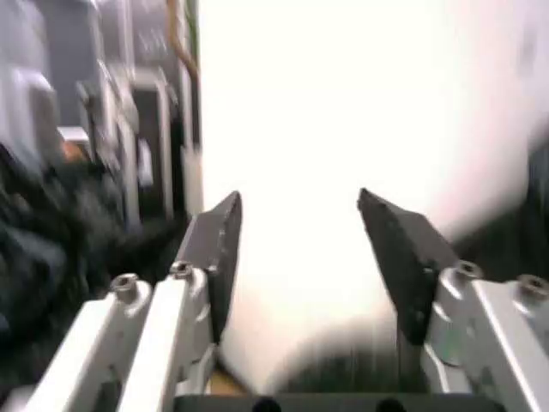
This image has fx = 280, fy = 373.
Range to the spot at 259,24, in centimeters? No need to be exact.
62 cm

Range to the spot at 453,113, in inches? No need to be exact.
15 in

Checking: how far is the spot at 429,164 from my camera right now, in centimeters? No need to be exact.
41 cm

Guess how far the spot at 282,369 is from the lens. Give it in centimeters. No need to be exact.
69 cm

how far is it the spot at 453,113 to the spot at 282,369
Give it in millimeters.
550 mm

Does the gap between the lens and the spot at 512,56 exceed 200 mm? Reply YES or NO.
YES

